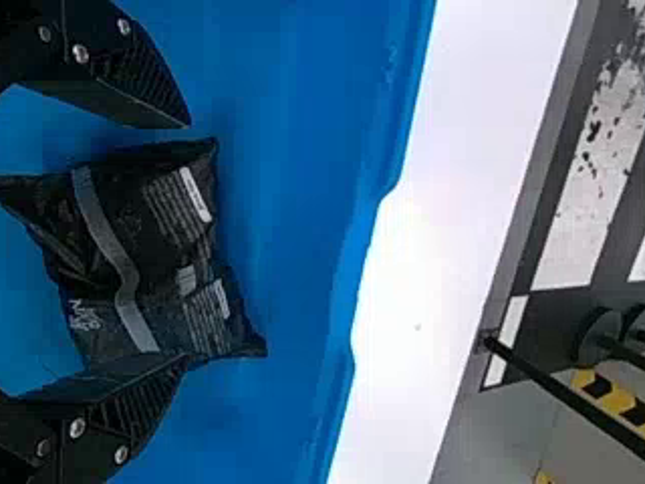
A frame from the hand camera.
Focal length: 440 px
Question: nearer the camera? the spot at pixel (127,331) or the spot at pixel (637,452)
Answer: Of the spot at pixel (127,331) and the spot at pixel (637,452), the camera is closer to the spot at pixel (127,331).

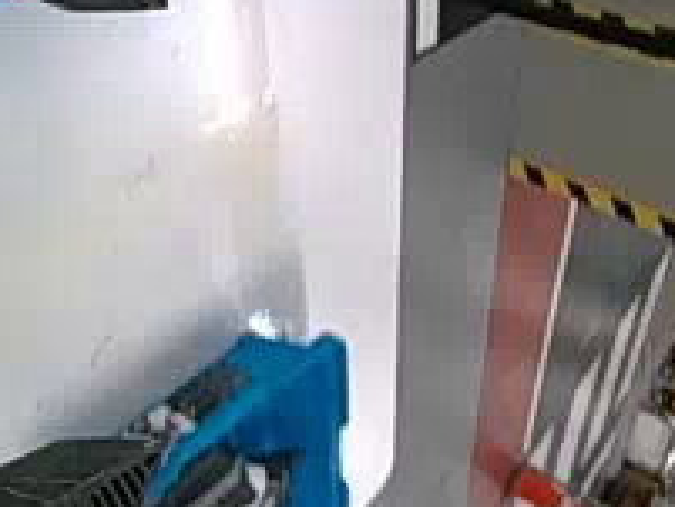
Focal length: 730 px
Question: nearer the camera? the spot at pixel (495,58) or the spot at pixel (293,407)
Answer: Of the spot at pixel (495,58) and the spot at pixel (293,407), the camera is closer to the spot at pixel (293,407).

